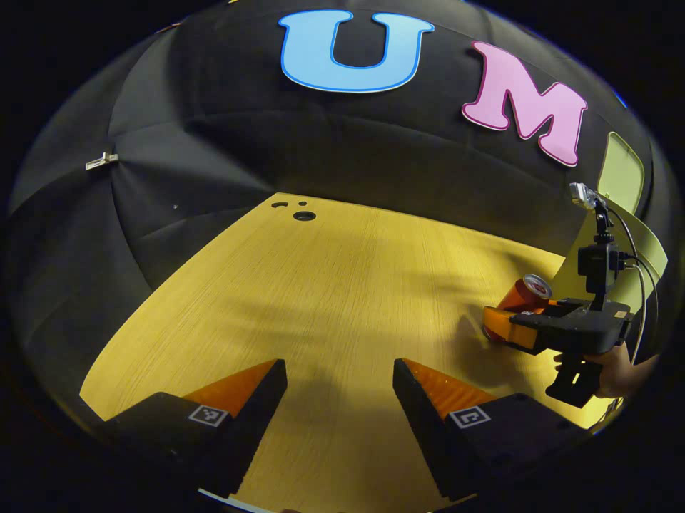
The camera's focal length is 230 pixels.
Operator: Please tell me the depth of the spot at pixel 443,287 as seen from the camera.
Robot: Close to 37.3 cm.
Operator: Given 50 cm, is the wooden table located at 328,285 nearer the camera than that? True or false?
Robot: True
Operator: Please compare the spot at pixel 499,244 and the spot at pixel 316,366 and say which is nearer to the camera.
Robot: The spot at pixel 316,366 sits closer.
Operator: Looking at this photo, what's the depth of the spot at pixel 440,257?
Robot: Its depth is about 44.9 cm.
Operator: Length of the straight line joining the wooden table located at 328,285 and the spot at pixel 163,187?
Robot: About 54.0 cm, straight-line.
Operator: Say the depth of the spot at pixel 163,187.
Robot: 45.0 cm or so.
